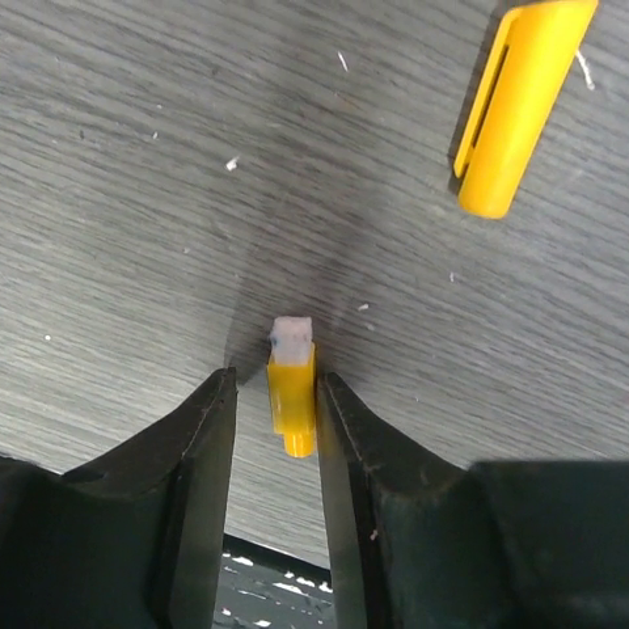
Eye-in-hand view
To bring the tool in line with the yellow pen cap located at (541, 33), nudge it right.
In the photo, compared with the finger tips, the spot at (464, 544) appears lower.
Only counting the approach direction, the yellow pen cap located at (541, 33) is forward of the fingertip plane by 1.8 centimeters.
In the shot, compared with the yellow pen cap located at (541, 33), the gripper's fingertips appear lower.
